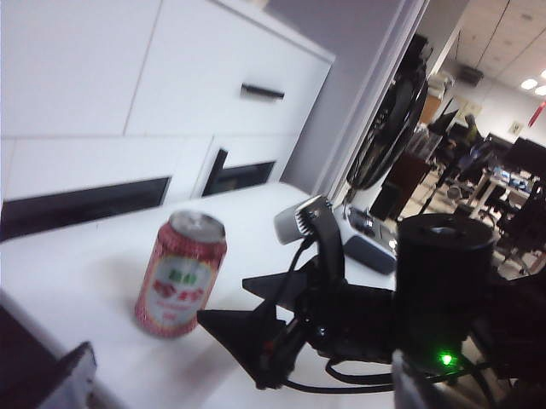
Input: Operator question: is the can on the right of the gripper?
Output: No.
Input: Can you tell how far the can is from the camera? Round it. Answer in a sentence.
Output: From where the picture was taken, the can is about 13 inches away.
